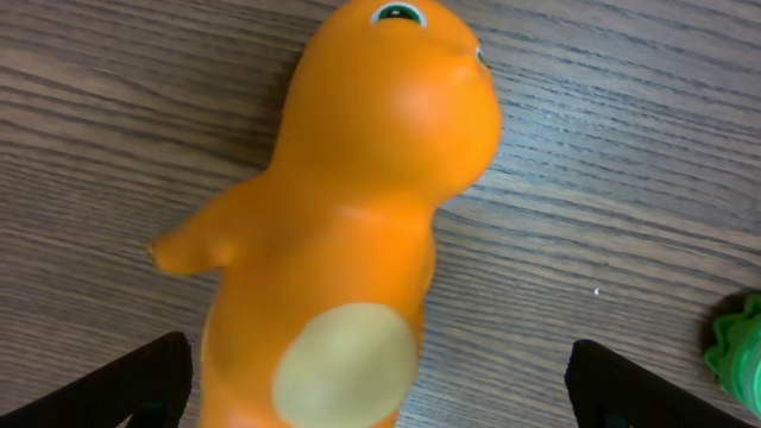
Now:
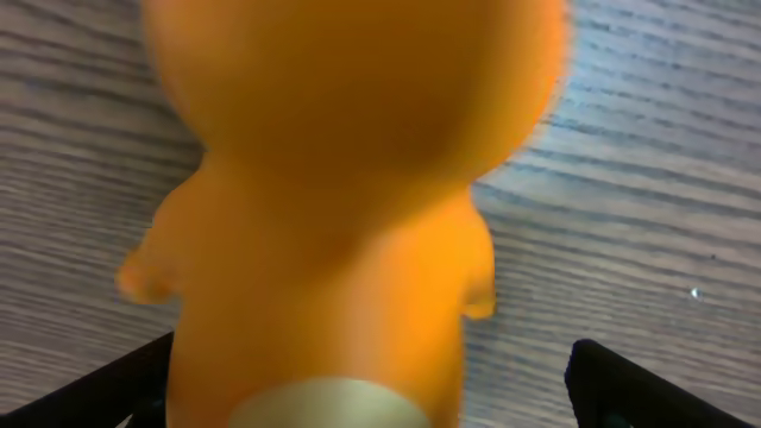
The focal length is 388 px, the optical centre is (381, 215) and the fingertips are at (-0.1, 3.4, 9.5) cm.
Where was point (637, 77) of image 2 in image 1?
[541, 137]
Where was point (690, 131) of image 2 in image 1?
[579, 173]
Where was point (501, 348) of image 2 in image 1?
[456, 335]
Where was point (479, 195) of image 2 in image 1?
[437, 216]
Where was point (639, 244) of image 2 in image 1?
[552, 253]
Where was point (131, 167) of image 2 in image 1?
[186, 191]
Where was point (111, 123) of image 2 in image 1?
[176, 160]
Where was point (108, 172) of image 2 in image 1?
[170, 195]
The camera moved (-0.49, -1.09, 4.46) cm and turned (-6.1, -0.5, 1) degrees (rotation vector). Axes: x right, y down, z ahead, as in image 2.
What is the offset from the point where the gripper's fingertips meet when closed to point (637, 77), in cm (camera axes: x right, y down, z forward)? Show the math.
Match in image 1: (541, 137)
Lens distortion: small
Corrected for the turn = (541, 137) rotated by (6.1, 0.5, -1) degrees = (548, 90)
Parallax in x = 548 − 637 = -89 px
Pixels from centre = 548 − 381 = 167 px
Depth = (focal length × move right − pixels from centre × move ahead) / parallax = (388 × (-0.49) − 167 × 4.46) / (-89) = (-190.12 − 744.82) / (-89) = -934.94 / (-89) = 10.5 cm
Right of the camera = (x − centre x) × depth / focal length = (637 − 381) × 10.5 / 388 = 6.9 cm
Down from the camera = (y − centre y) × depth / focal length = (77 − 215) × 10.5 / 388 = -3.7 cm
Offset = (right, down, depth) − fingertips = (6.9, -3.7, 10.5) − (-0.1, 3.4, 9.5) = (7.0, -7.1, 1.0) cm
Between the fingers? no
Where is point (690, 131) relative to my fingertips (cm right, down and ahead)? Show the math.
Match in image 1: (579, 173)
Lens distortion: small
Corrected for the turn = (579, 173) rotated by (6.1, 0.5, -1) degrees = (586, 127)
Parallax in x = 586 − 690 = -104 px
Pixels from centre = 586 − 381 = 205 px
Depth = (focal length × move right − pixels from centre × move ahead) / parallax = (388 × (-0.49) − 205 × 4.46) / (-104) = (-190.12 − 914.3) / (-104) = -1104.42 / (-104) = 10.6 cm
Right of the camera ≈ 8.6 cm
Down from the camera ≈ -2.3 cm
Offset = (right, down, depth) − fingertips = (8.6, -2.3, 10.6) − (-0.1, 3.4, 9.5) = (8.7, -5.7, 1.1) cm
Between the fingers? no
